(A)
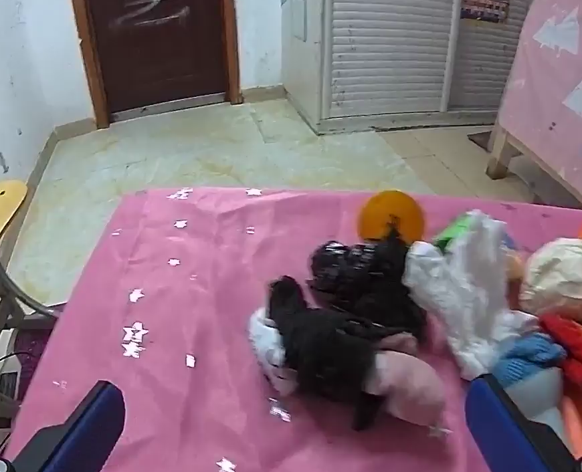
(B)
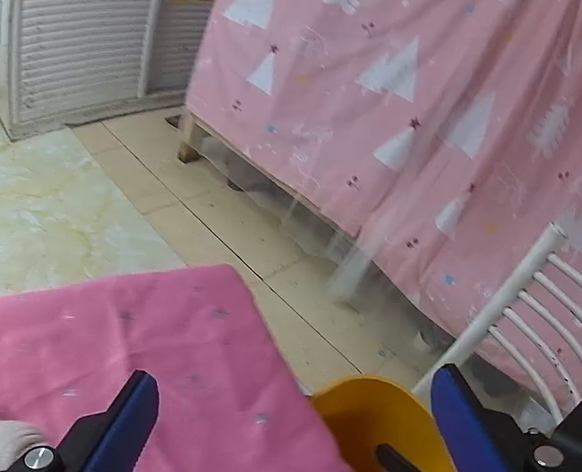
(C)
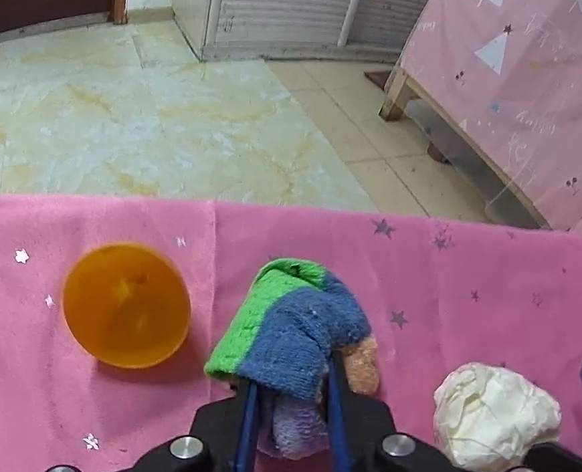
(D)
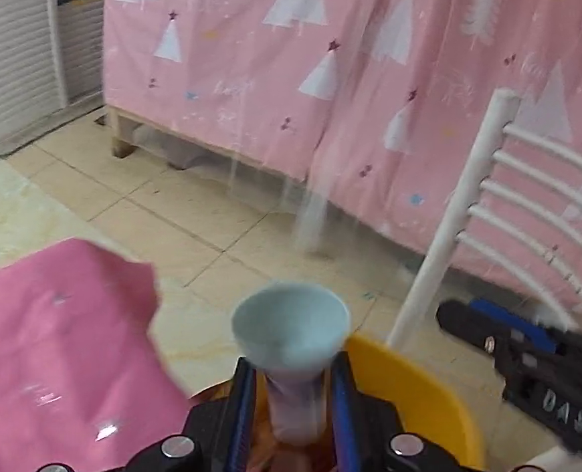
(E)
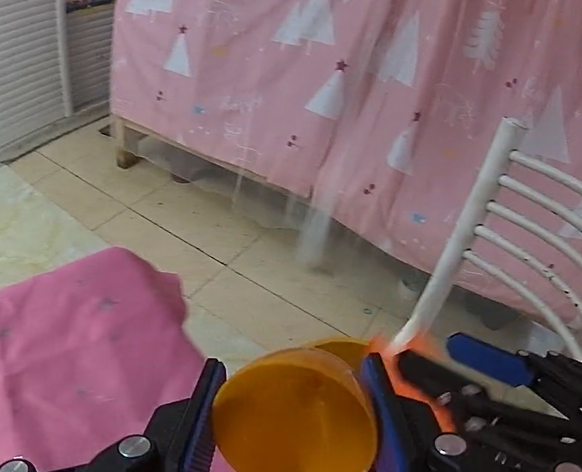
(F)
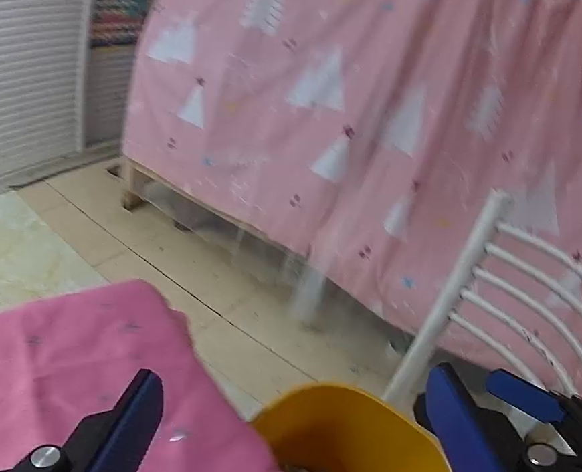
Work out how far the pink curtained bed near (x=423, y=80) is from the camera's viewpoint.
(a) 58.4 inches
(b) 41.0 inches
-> b
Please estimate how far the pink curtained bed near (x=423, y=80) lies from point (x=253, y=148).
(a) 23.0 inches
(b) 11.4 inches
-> a
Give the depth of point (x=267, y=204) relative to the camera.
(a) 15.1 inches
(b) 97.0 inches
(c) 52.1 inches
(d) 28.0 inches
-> c
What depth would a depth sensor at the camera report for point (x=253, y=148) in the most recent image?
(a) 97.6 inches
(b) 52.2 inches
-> b
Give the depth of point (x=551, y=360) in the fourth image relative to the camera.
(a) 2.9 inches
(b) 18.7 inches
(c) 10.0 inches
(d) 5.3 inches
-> d
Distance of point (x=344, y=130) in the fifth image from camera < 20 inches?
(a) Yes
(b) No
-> b
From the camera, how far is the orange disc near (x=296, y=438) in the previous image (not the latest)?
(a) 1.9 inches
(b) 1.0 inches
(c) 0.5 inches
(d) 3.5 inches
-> d
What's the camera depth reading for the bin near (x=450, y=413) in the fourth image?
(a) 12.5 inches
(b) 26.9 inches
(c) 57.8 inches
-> a
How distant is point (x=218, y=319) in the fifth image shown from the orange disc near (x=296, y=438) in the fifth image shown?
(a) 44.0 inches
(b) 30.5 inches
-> a
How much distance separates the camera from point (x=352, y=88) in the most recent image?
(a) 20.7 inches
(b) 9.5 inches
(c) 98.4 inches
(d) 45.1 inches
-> d
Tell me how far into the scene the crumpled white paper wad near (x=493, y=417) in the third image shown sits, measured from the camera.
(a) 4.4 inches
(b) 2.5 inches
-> a
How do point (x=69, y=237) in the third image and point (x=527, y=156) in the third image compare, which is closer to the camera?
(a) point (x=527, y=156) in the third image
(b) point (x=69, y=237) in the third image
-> b
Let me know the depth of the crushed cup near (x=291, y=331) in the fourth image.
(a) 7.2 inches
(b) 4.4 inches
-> b
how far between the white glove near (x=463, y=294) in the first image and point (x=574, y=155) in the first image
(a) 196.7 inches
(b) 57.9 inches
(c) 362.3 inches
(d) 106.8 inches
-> b
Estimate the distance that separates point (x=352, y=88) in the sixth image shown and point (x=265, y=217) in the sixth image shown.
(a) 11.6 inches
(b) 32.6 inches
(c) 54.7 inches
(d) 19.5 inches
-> d
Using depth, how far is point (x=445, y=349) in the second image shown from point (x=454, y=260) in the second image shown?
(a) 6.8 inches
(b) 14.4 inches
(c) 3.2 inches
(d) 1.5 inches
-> b
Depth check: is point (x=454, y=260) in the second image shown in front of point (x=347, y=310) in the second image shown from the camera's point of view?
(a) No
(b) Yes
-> b
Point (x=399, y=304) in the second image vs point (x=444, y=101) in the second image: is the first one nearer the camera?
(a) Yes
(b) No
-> b
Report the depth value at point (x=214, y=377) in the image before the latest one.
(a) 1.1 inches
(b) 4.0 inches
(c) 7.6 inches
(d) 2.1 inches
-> b
